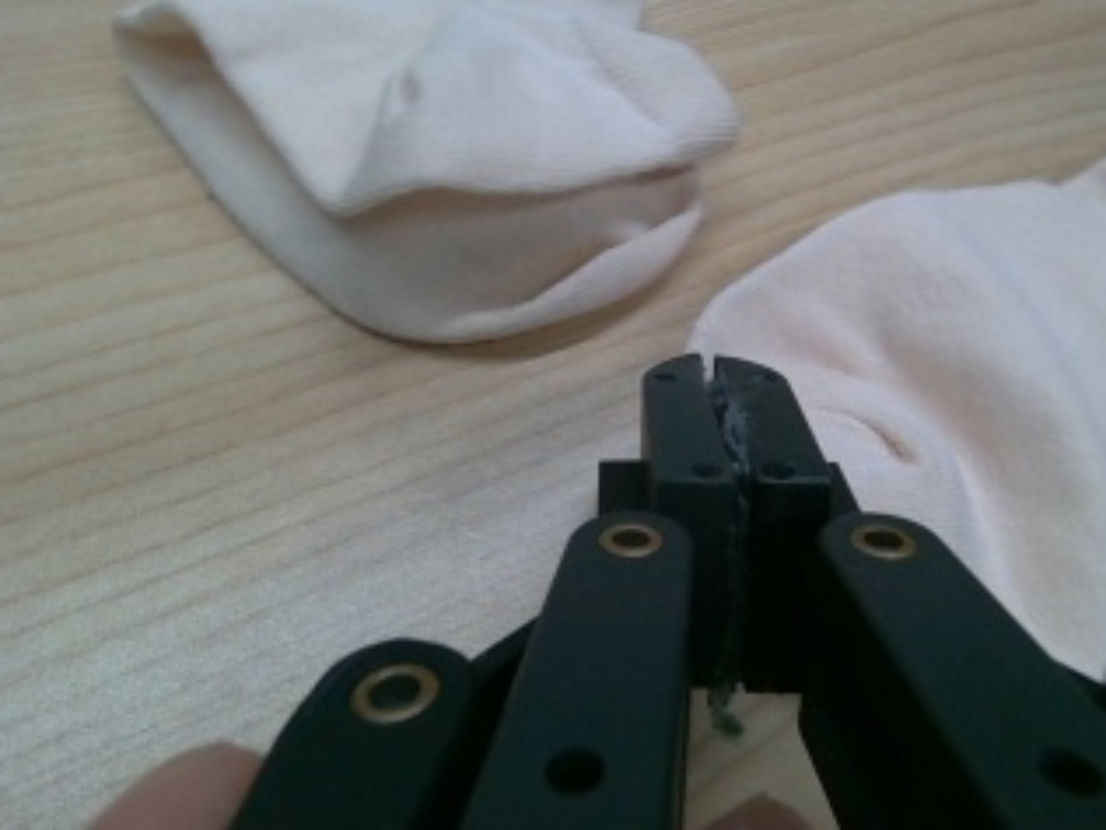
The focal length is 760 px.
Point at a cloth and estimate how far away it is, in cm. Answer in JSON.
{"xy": [446, 138], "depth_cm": 10.4}
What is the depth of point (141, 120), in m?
0.130
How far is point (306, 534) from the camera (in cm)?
10.1
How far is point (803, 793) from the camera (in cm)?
9.6
